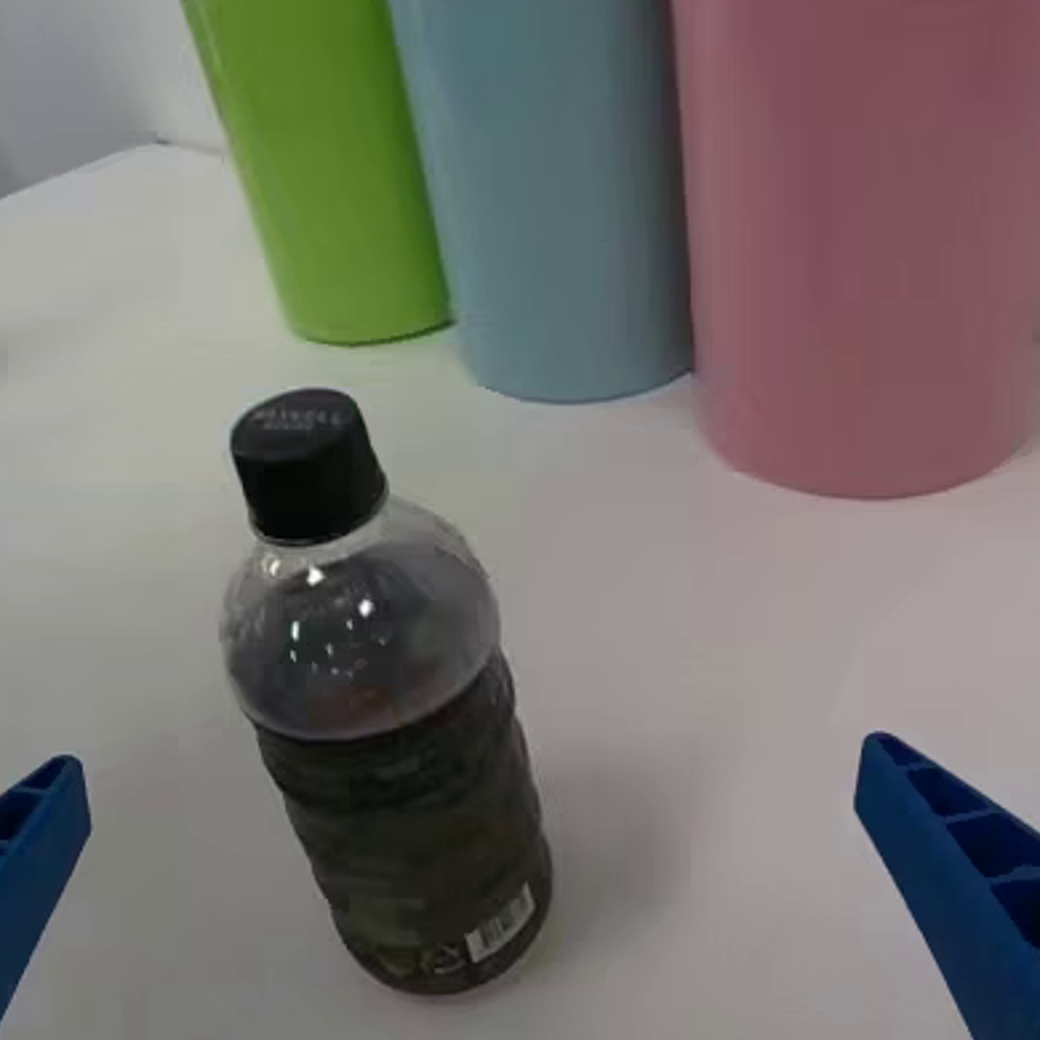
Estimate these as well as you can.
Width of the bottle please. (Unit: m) Maybe 0.061 m.
